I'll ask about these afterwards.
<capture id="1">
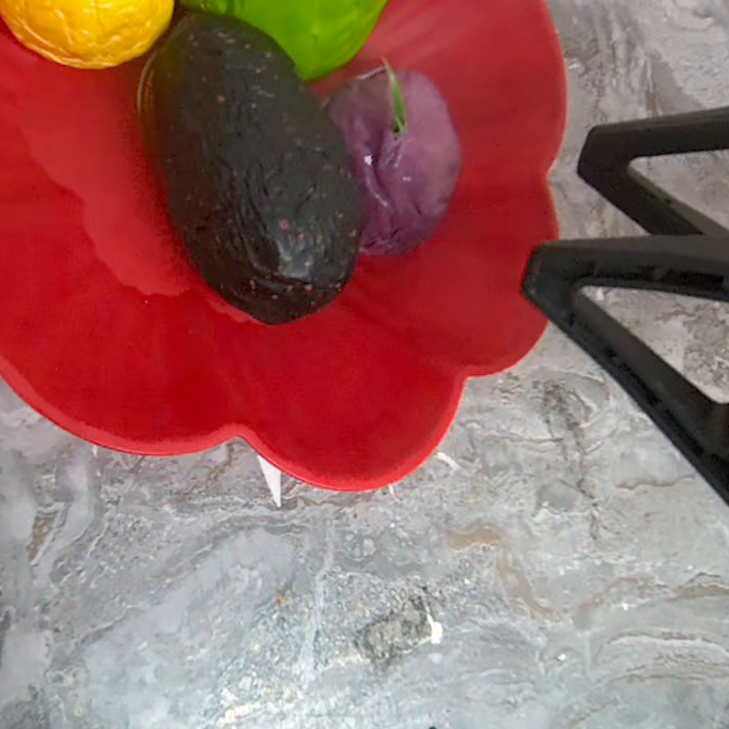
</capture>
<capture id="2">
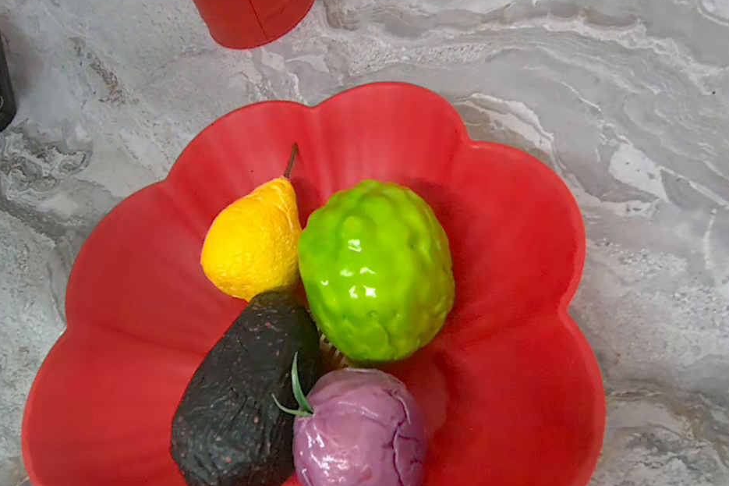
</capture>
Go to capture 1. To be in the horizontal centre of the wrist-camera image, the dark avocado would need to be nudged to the right.
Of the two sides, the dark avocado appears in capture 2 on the left.
